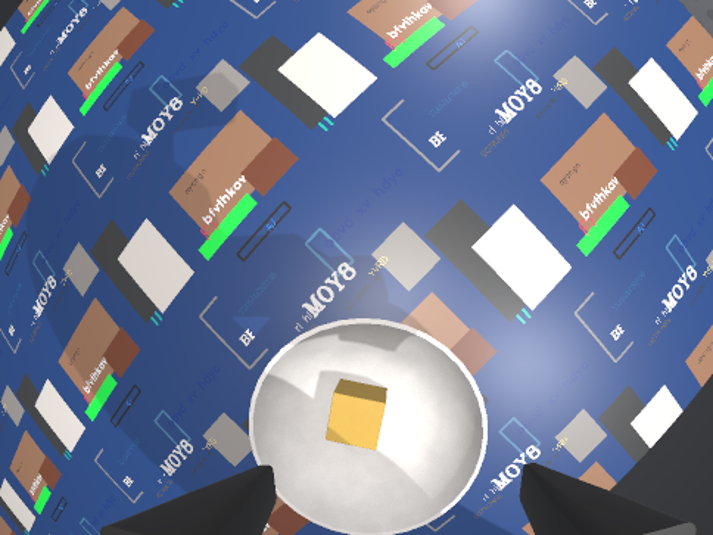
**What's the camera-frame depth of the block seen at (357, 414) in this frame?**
About 24.5 cm

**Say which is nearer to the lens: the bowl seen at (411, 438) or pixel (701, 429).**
The bowl seen at (411, 438)

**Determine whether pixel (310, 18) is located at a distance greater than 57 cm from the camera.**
No

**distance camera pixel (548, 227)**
About 26.8 cm

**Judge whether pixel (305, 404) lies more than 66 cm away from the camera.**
No

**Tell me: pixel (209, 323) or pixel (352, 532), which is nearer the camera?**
Pixel (352, 532)

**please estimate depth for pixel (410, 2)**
About 27.6 cm

